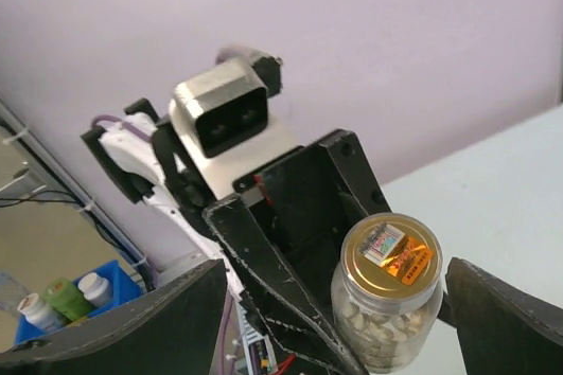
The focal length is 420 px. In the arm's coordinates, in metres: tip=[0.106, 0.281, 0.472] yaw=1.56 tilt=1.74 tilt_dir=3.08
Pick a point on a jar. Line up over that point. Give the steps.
Jar: pixel (387, 283)
Going straight down, the gripper lands at: (365, 335)
Gap right in the image ≈ 0.015 m
Gap up in the image ≈ 0.004 m
Image right, in the arm's axes = (cos(yaw), sin(yaw)) = (cos(1.56), sin(1.56)) = (0.011, 1.000)
Image up, in the arm's axes = (-sin(yaw), cos(yaw)) = (-1.000, 0.011)
Move = gap right × image right + gap up × image up = 0.015 × (0.011, 1.000) + 0.004 × (-1.000, 0.011) = (-0.004, 0.015) m
Target = tip + move = (0.106, 0.281) + (-0.004, 0.015) = (0.102, 0.296) m
Distance to move = √((-0.004)² + 0.015²) = 0.016 m
Lined up already (within 0.02 m)? 0.016 < 0.02, so yes
